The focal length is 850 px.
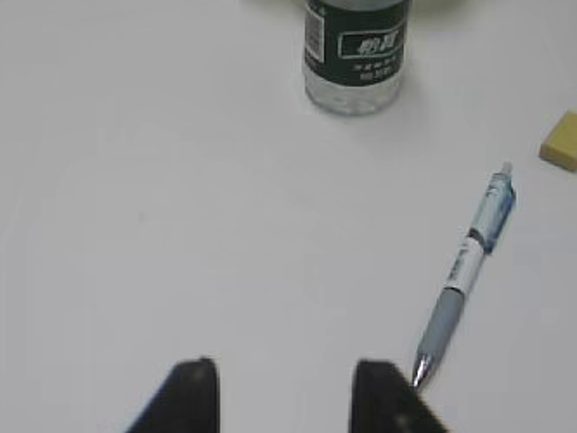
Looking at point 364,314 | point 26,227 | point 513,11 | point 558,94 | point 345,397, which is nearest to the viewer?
point 345,397

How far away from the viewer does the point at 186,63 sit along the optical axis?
0.534m

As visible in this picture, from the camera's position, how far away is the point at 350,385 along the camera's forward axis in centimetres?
38.9

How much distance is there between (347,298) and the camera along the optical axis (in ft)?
1.376

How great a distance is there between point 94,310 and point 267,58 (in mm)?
207

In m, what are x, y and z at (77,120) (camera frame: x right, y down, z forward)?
(-0.126, -0.057, 0.502)

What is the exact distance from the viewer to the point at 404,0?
0.453 m

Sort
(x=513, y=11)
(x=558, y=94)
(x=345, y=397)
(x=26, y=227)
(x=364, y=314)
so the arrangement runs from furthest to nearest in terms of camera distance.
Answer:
(x=513, y=11)
(x=558, y=94)
(x=26, y=227)
(x=364, y=314)
(x=345, y=397)

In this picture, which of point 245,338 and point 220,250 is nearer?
point 245,338

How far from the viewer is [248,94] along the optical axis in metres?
0.516

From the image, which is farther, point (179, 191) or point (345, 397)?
point (179, 191)

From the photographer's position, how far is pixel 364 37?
45.6cm

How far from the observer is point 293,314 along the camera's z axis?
414mm

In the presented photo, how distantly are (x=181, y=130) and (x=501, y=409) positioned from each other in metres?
0.236

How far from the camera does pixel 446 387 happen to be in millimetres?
389

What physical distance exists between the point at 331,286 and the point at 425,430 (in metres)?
0.327

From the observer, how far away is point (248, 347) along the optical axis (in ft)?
1.318

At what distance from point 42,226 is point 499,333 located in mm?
239

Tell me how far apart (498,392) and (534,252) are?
0.277 feet

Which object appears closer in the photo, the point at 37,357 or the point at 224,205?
the point at 37,357

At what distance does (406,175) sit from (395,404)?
0.375 metres

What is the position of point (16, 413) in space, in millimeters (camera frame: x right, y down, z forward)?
(-121, 88, 381)

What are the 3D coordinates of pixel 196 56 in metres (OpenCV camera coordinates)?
(-0.059, -0.102, 0.539)
